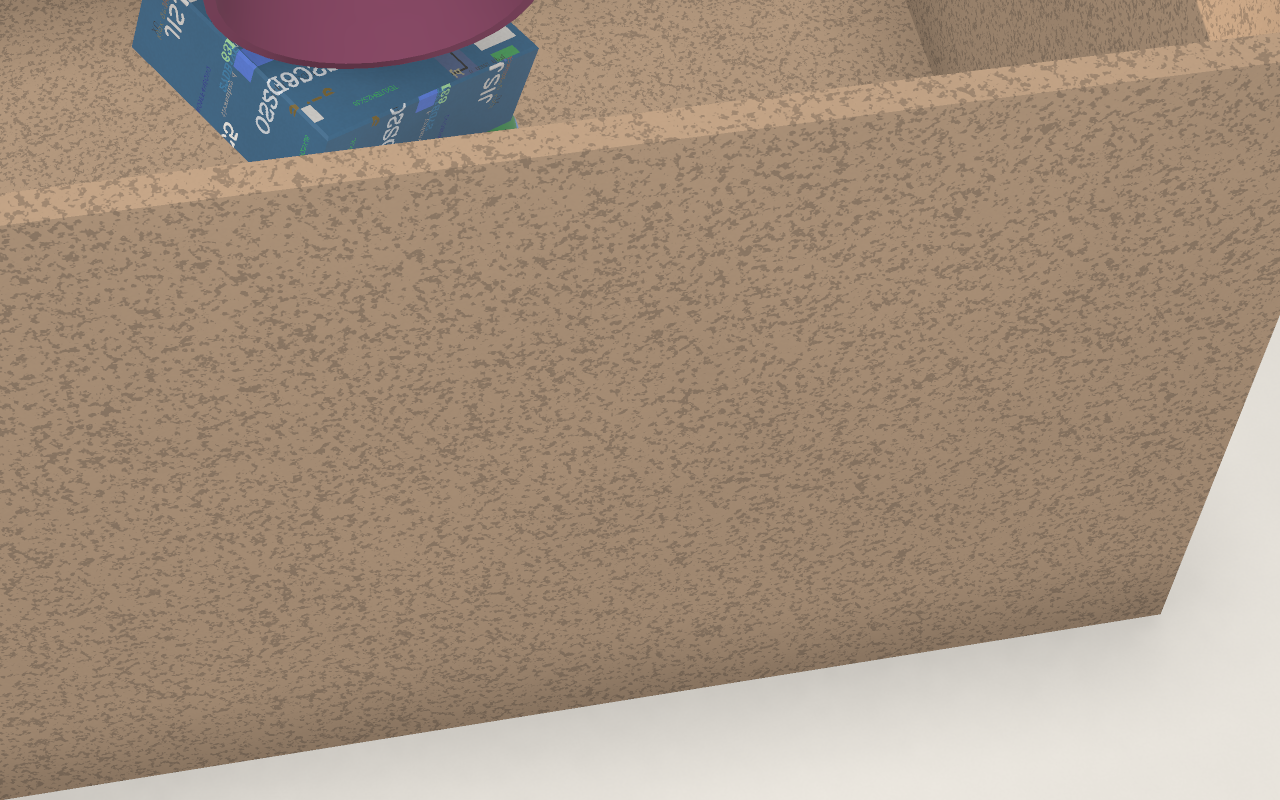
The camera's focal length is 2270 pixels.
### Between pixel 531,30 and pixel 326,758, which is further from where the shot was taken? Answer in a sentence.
From the camera's viewpoint, the farther of pixel 326,758 and pixel 531,30 is pixel 531,30.

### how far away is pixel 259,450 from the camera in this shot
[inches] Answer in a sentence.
Pixel 259,450 is at a depth of 19.4 inches.

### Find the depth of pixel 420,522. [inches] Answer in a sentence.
Seen from the camera, pixel 420,522 lies at a depth of 20.7 inches.

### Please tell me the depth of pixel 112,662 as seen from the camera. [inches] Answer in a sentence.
Judging by eye, pixel 112,662 is 21.6 inches from the camera.

